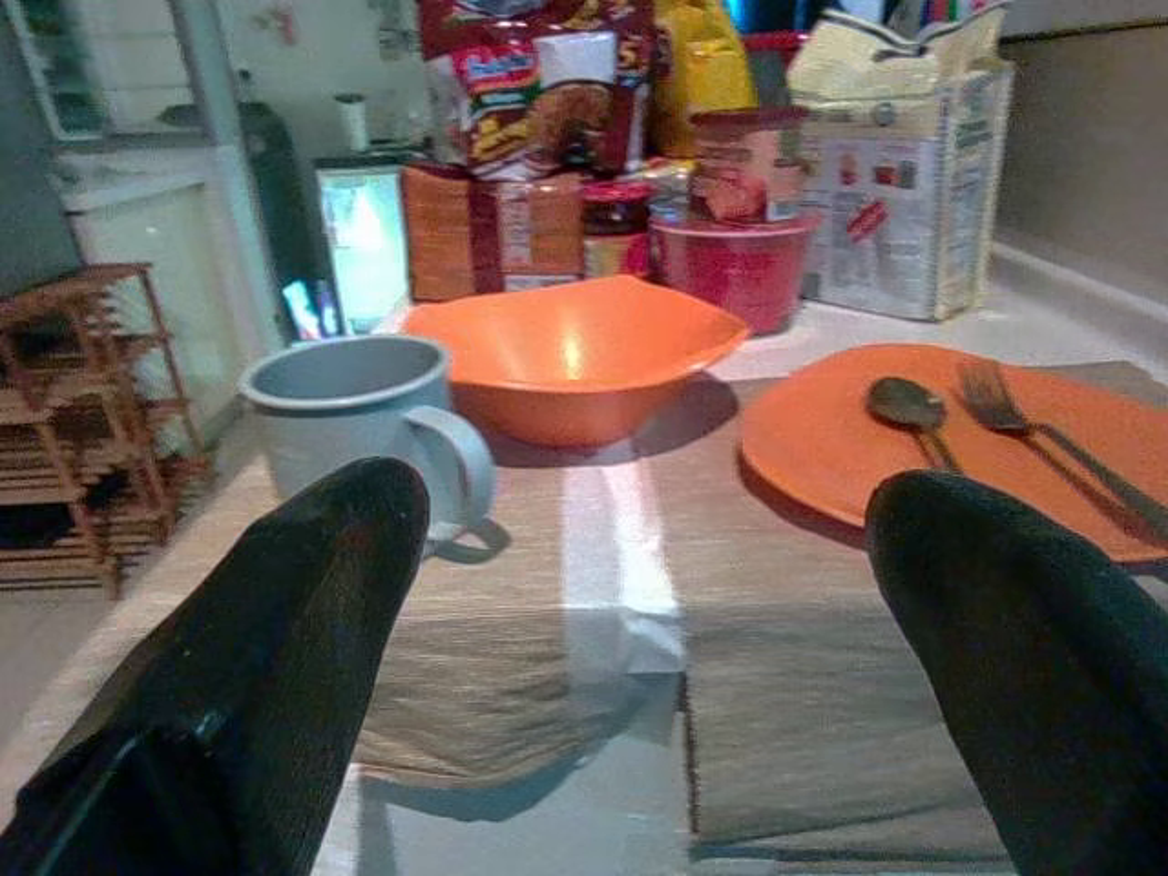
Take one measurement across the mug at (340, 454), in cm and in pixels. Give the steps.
Real size ~ 7.7 cm
Edges: (274, 479), (454, 412)
Size in pixels = sqrt((454 - 274)**2 + (479 - 412)**2) = 192 px
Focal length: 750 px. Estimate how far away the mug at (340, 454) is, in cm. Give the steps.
Distance from the camera = focal length * real size / size in pixels = 750 * 7.7 / 192 = 30.1 cm
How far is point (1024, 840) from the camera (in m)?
0.073
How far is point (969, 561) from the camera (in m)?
0.081
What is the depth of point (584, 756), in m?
0.346
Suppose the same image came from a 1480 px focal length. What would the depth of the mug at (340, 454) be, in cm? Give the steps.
Distance from the camera = focal length * real size / size in pixels = 1480 * 7.7 / 192 = 59.4 cm
